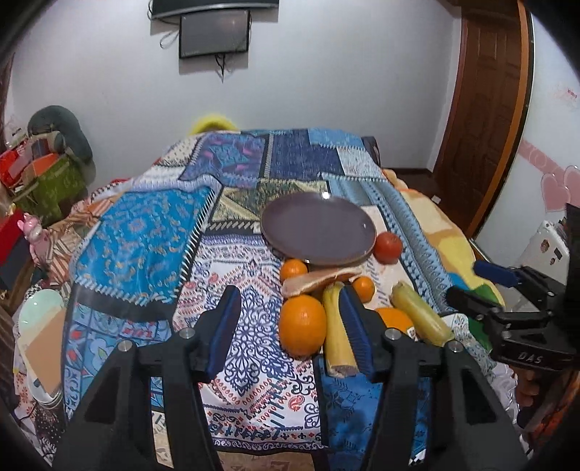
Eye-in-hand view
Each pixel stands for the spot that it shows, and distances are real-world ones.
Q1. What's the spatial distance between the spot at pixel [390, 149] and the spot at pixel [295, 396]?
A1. Close to 201.6 centimetres.

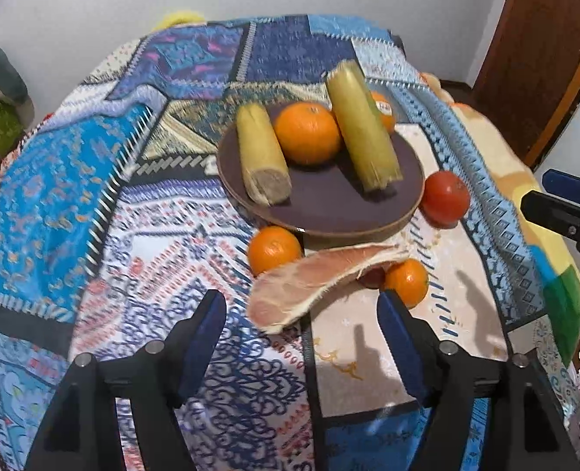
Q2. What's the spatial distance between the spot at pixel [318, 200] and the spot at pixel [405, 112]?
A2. Close to 21.8 centimetres.

